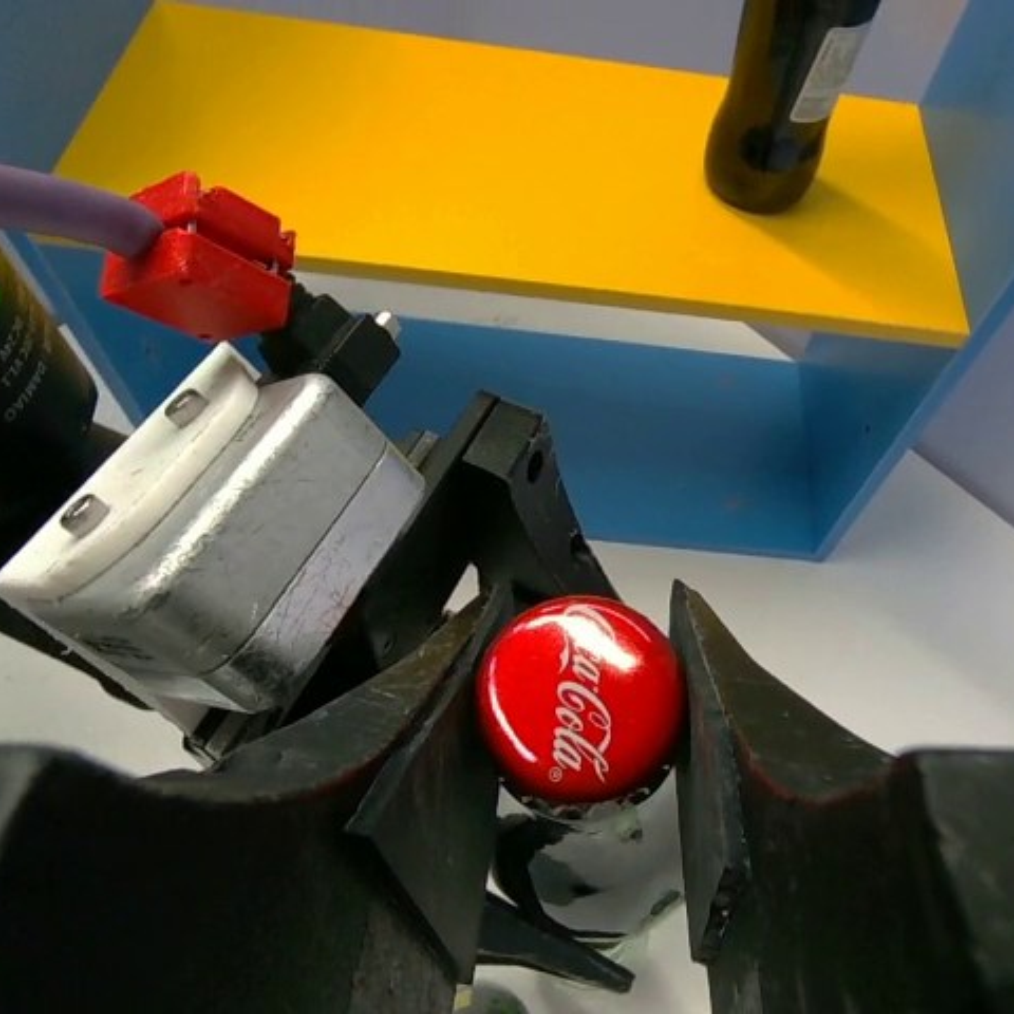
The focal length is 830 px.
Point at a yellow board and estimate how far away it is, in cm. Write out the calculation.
Position in the image: (421, 159)
Edges: (90, 115), (944, 231)
Span in the image = √((944 - 90)² + (231 - 115)²) = 862 px
True span ≈ 48.4 cm
Depth = focal length · true span / span in the image = 830 · 48.4 / 862 = 46.6 cm
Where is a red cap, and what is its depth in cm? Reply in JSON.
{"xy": [581, 691], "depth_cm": 9.8}
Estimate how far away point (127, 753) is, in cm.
54.3
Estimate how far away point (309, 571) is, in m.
0.11
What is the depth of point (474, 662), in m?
0.11
